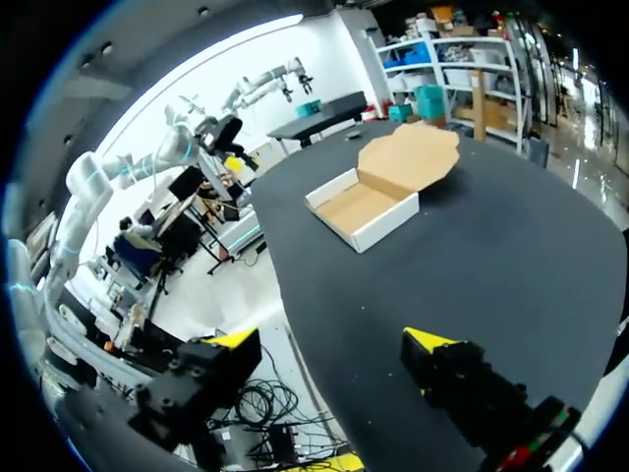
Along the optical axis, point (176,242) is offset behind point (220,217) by 13.7 inches.
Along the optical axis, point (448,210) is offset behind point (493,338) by 6.1 inches.
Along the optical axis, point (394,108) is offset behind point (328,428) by 65.0 inches.
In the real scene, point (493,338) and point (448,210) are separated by 9.3 inches, point to point.
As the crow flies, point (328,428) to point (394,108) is 134.6 inches.
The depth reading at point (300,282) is 13.7 inches.
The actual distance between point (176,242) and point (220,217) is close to 43.3 inches.
